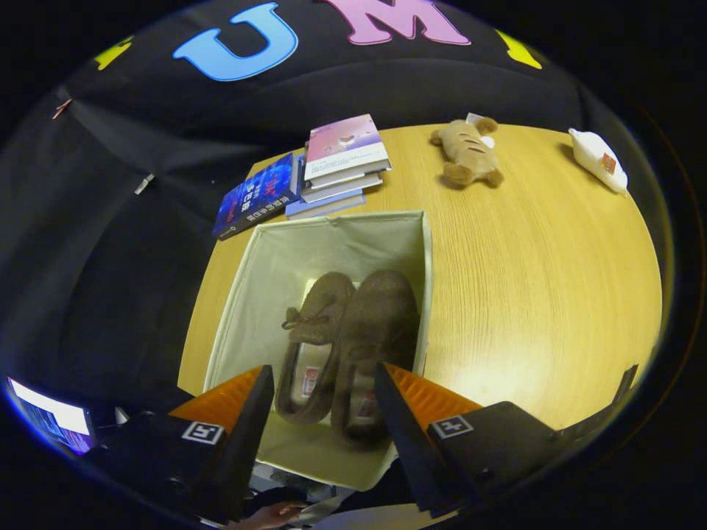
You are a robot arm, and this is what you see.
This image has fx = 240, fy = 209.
How far off is the open storage box located at <258, 294> from whoever took this picture in centimetres? No need to be exact.
Answer:
It's roughly 28 cm from the lens.
Tell which is farther away: point <247, 302> or point <440, 188>.
Answer:
Point <440, 188> is farther.
Guess how far point <487, 415> is from the lens. Report lengths in centimetres. No need to be exact.
Answer:
7 cm, roughly.
Estimate the camera's range to point <440, 107>. Report lengths in centimetres. No need to be exact.
Answer:
Roughly 53 cm.
Depth estimate for point <224, 422>, please. Report lengths in centimetres. No need to be exact.
Answer:
Close to 7 cm.
Range to point <186, 425> in centimetres? No need to be exact.
Answer:
Approximately 5 cm.
